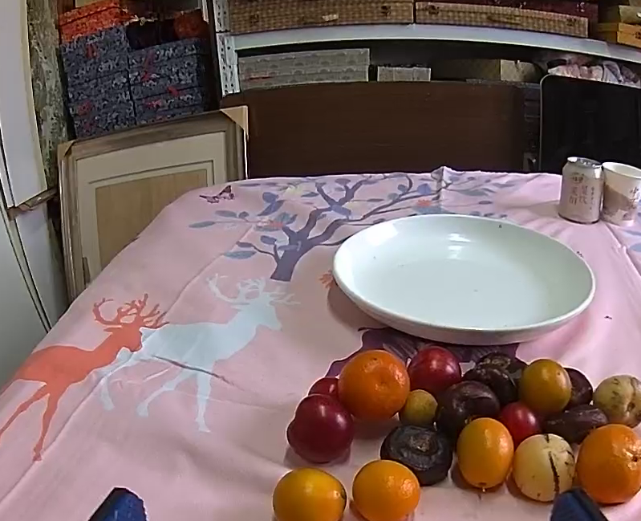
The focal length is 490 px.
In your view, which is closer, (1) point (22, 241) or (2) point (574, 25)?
(2) point (574, 25)

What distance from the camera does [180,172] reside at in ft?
4.789

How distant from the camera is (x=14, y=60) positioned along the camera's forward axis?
1276 mm

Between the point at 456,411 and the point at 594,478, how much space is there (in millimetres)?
94

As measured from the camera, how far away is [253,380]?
0.372 m

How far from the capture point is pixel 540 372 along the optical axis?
290 millimetres

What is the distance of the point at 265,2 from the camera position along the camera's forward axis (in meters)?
1.327

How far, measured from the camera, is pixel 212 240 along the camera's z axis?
652 mm

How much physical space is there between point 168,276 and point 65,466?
0.294 metres

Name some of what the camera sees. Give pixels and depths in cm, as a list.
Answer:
- empty white plate [464, 278]: 50.0 cm

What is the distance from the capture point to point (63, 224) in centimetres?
150.6

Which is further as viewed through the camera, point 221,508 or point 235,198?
point 235,198

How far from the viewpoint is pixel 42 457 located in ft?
0.958

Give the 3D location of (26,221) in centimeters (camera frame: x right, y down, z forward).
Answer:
(-96.3, -16.9, 142.1)

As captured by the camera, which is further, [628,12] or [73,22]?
[73,22]

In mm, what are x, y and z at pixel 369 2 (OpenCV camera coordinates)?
(129, -763, 1299)

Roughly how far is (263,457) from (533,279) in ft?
1.120

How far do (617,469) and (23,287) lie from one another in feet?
5.326
